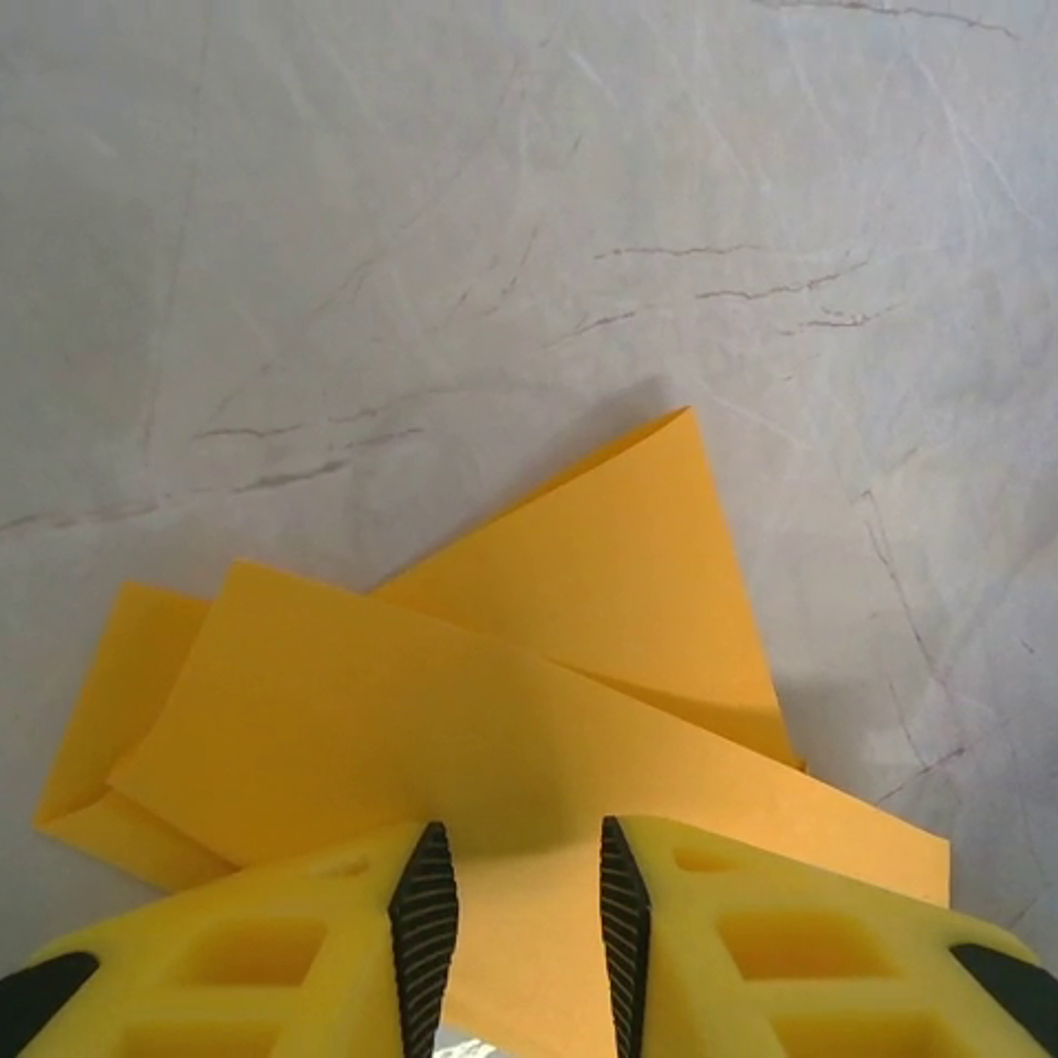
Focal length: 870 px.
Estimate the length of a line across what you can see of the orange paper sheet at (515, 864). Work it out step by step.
Physical size ≈ 4.2 cm
Edge pixels: (448, 1016), (596, 684)
Size in pixels = sqrt((596 - 448)^2 + (1016 - 684)^2) = 363 px
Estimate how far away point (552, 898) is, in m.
0.101
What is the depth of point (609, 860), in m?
0.088
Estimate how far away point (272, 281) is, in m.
0.073
